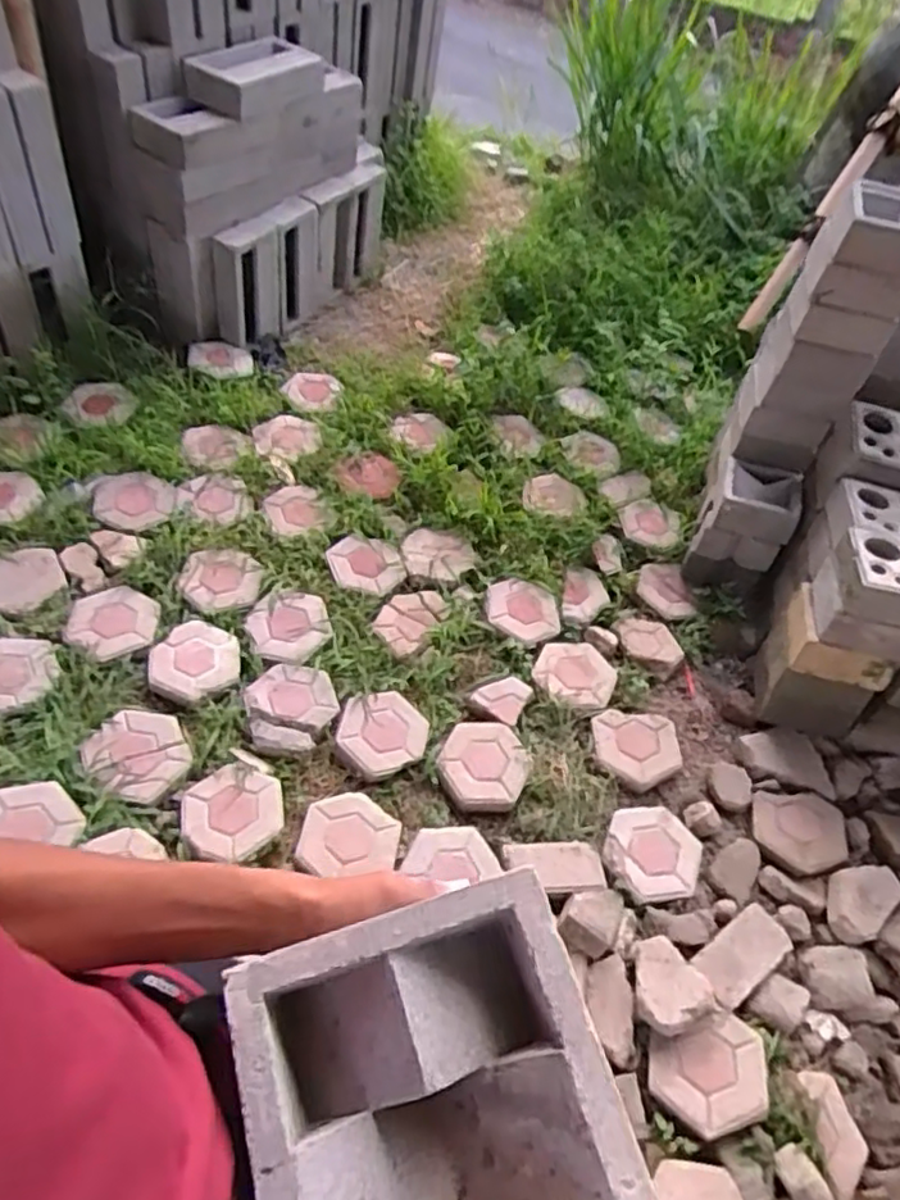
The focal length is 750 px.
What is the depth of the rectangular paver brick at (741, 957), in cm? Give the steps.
Opposite edges: (715, 997), (784, 928)
Real size ≈ 19.7 cm
Size in pixels = √((784 − 715)² + (997 − 928)²) = 98 px
Depth = focal length × real size / size in pixels = 750 × 19.7 / 98 = 150.8 cm
